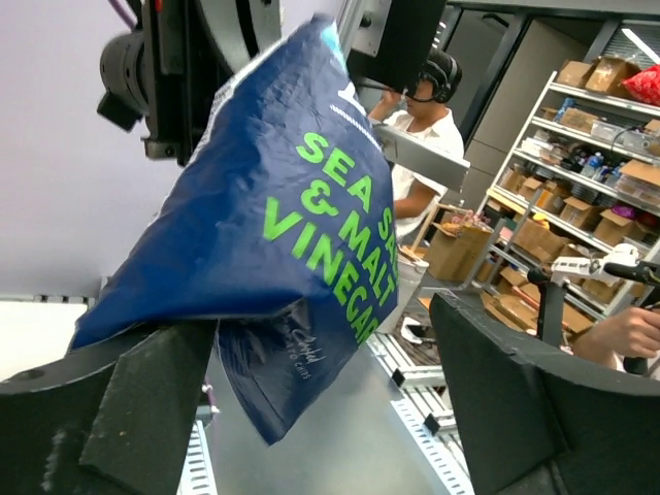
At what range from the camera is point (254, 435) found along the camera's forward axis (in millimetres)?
555

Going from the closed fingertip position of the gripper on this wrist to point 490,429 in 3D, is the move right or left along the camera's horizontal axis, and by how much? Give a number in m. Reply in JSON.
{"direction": "right", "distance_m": 0.041}

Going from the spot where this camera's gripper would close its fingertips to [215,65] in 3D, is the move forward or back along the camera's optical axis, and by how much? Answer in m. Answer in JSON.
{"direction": "forward", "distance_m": 0.060}

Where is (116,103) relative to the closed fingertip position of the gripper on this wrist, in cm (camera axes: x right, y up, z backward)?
(-15.6, 12.7, -14.2)

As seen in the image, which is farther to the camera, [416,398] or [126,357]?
[416,398]

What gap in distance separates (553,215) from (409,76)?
293.3 centimetres

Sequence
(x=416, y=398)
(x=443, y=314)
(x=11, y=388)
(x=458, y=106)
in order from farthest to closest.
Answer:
(x=458, y=106), (x=416, y=398), (x=443, y=314), (x=11, y=388)

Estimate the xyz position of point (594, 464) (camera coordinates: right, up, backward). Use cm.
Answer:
(4.1, -3.4, -6.3)

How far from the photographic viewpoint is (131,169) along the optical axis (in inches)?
26.02

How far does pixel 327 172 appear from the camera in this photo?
0.113 m

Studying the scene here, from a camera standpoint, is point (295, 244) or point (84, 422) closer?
point (84, 422)

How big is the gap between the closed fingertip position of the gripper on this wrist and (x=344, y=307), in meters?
0.030

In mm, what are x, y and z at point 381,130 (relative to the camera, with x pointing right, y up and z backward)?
(113, 276, -918)

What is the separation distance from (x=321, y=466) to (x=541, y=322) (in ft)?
2.173

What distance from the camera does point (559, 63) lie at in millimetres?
3598

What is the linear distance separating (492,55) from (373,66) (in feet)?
12.948

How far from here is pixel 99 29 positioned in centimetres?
54.4

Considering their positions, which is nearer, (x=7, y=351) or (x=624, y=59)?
(x=7, y=351)

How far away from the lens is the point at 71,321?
62.0 centimetres

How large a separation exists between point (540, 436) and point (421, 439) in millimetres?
665

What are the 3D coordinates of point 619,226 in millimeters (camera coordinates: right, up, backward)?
(2167, 188, -2994)

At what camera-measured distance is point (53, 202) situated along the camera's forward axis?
63.5cm

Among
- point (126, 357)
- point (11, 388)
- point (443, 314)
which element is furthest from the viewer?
point (443, 314)

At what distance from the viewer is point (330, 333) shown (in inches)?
4.71

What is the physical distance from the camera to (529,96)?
3.752m

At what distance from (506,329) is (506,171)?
12.833 ft

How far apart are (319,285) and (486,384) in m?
0.049
